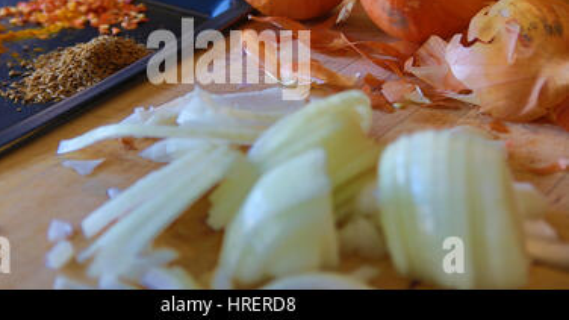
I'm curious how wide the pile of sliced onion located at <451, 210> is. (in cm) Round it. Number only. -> 5
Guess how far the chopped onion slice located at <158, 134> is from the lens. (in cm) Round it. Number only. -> 45
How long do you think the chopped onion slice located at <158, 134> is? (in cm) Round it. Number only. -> 7
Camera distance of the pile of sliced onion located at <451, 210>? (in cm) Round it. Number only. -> 40
